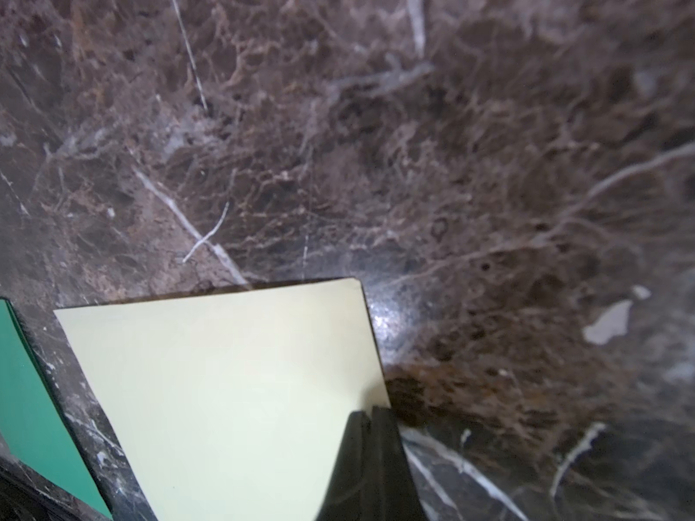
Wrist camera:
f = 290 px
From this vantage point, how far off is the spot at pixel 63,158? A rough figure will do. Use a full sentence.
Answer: The spot at pixel 63,158 has a depth from the camera of 13 centimeters.
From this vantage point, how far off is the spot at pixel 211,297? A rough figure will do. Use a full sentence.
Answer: The spot at pixel 211,297 has a depth from the camera of 12 centimeters.
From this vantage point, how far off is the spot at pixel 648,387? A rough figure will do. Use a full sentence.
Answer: The spot at pixel 648,387 has a depth from the camera of 6 centimeters.
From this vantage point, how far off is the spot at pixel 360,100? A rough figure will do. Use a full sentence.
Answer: The spot at pixel 360,100 has a depth from the camera of 7 centimeters.
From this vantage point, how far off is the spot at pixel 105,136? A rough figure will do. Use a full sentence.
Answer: The spot at pixel 105,136 has a depth from the camera of 11 centimeters.
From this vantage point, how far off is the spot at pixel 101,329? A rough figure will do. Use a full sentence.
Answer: The spot at pixel 101,329 has a depth from the camera of 16 centimeters.
